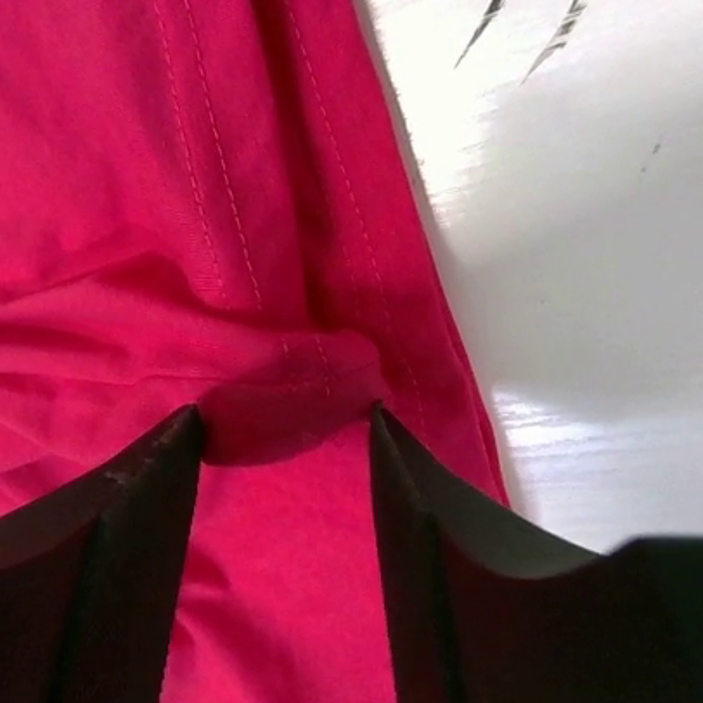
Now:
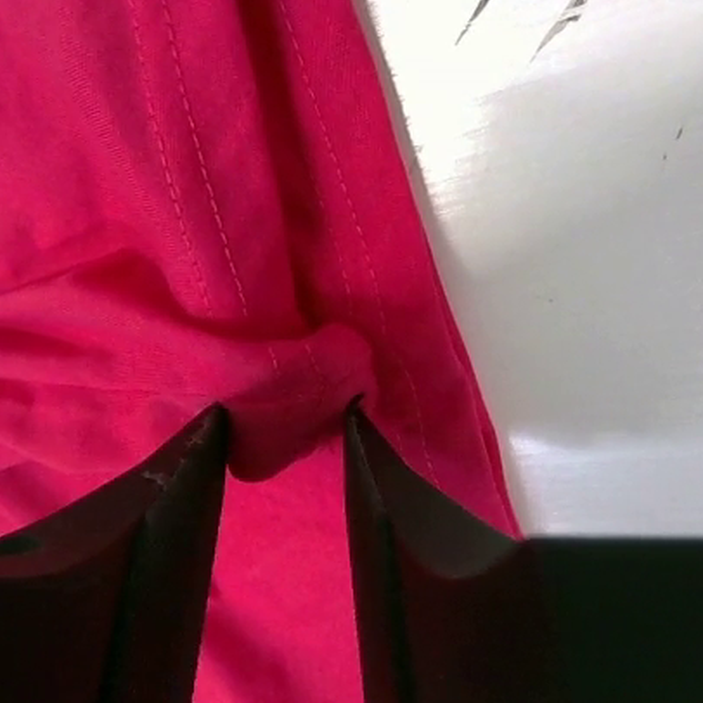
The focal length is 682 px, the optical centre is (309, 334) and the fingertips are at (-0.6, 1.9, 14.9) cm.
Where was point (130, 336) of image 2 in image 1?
[151, 332]
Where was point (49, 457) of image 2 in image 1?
[69, 451]
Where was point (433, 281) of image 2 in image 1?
[434, 283]
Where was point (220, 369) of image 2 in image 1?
[234, 365]
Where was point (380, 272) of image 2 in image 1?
[385, 275]
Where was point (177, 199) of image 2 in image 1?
[201, 203]
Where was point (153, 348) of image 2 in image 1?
[172, 344]
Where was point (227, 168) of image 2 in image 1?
[247, 175]
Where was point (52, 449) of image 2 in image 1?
[72, 443]
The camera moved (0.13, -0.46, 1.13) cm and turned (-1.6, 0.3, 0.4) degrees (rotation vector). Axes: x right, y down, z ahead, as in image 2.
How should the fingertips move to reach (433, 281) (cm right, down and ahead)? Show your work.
In image 1: (434, 283)
Lens distortion: small
Corrected for the turn = (434, 283) rotated by (1.6, -0.3, -0.4) degrees = (430, 263)
Parallax in y = 263 - 281 = -18 px
Pixels from centre = 263 - 334 = -71 px
Depth = (focal length * move down - pixels from centre * move ahead) / parallax = (682 * (-0.46) - (-71) * 1.13) / (-18) = (-313.72 - (-80.23)) / (-18) = -233.49 / (-18) = 13.0 cm
Right of the camera = (x - centre x) * depth / focal length = (433 - 309) * 13.0 / 682 = 2.4 cm
Down from the camera = (y - centre y) * depth / focal length = (281 - 334) * 13.0 / 682 = -1.0 cm
Offset = (right, down, depth) - fingertips = (2.4, -1.0, 13.0) - (-0.6, 1.9, 14.9) = (3.0, -2.9, -1.9) cm
Between the fingers? no
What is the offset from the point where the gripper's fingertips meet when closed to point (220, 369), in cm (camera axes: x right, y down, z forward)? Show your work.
In image 1: (234, 365)
Lens distortion: small
Corrected for the turn = (234, 365) rotated by (1.6, -0.3, -0.4) degrees = (231, 346)
Parallax in y = 346 - 369 = -23 px
Pixels from centre = 346 - 334 = 12 px
Depth = (focal length * move down - pixels from centre * move ahead) / parallax = (682 * (-0.46) - 12 * 1.13) / (-23) = (-313.72 - 13.56) / (-23) = -327.28 / (-23) = 14.2 cm
Right of the camera = (x - centre x) * depth / focal length = (220 - 309) * 14.2 / 682 = -1.9 cm
Down from the camera = (y - centre y) * depth / focal length = (369 - 334) * 14.2 / 682 = 0.7 cm
Offset = (right, down, depth) - fingertips = (-1.9, 0.7, 14.2) - (-0.6, 1.9, 14.9) = (-1.3, -1.2, -0.7) cm
Between the fingers? maybe
